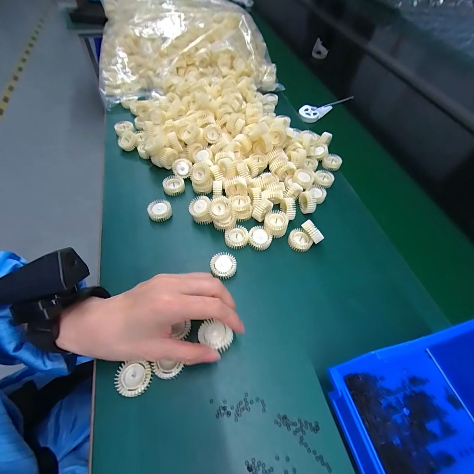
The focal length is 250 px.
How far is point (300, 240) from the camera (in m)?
0.331
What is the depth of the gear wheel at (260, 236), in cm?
33.3
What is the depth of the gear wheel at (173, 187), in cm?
37.7
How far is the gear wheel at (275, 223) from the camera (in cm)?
34.0
